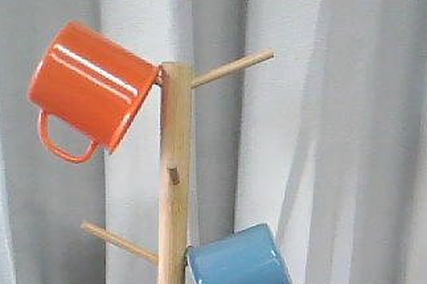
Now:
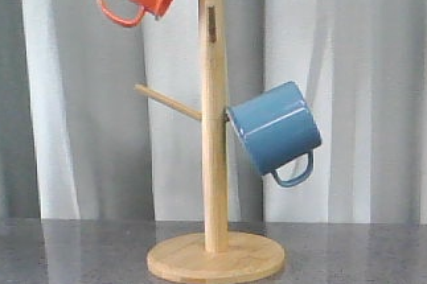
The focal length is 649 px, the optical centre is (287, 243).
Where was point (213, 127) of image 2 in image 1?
[170, 275]
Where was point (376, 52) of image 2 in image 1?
[363, 165]
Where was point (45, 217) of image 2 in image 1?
out of view
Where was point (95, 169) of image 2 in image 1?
[41, 262]
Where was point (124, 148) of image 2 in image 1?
[76, 236]
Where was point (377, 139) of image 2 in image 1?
[357, 255]
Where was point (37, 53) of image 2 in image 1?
out of view
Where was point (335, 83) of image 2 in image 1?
[315, 198]
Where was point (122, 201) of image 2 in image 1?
out of view
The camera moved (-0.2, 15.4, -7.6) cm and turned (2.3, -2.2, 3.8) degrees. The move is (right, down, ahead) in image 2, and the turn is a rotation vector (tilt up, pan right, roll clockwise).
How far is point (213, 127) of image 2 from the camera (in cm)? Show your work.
Same point in image 1: (170, 275)
Lens distortion: small
Corrected for the turn = (170, 275) rotated by (-2.3, 2.2, -3.8) degrees = (198, 308)
Shift in y = 308 - 127 = 181 px
Pixels from centre = 308 - 243 = 65 px
Depth = (focal length × move down - pixels from centre × move ahead) / shift = (649 × 15.4 - 65 × (-7.6)) / 181 = (9994.6 - (-494)) / 181 = 10488.6 / 181 = 57.9 cm
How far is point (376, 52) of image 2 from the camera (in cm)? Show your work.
Same point in image 1: (363, 165)
Lens distortion: small
Corrected for the turn = (363, 165) rotated by (-2.3, 2.2, -3.8) degrees = (384, 185)
Shift in y = 185 - 52 = 133 px
Pixels from centre = 185 - 243 = -58 px
Depth = (focal length × move down - pixels from centre × move ahead) / shift = (649 × 15.4 - (-58) × (-7.6)) / 133 = (9994.6 - 440.8) / 133 = 9553.8 / 133 = 71.8 cm
